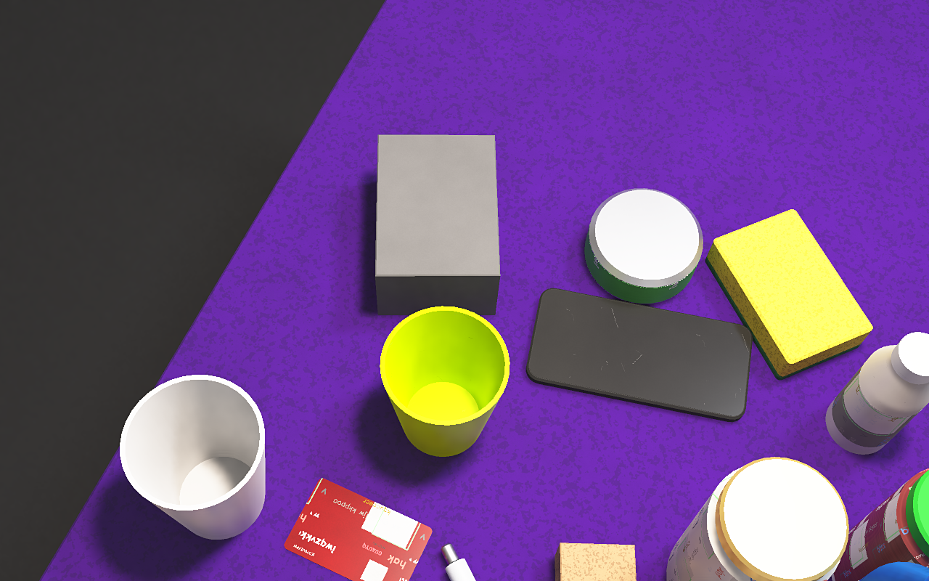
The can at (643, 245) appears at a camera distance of 84.6 centimetres.
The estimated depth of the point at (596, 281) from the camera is 86.6 centimetres.
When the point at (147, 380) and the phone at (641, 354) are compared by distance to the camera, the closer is the phone at (641, 354).
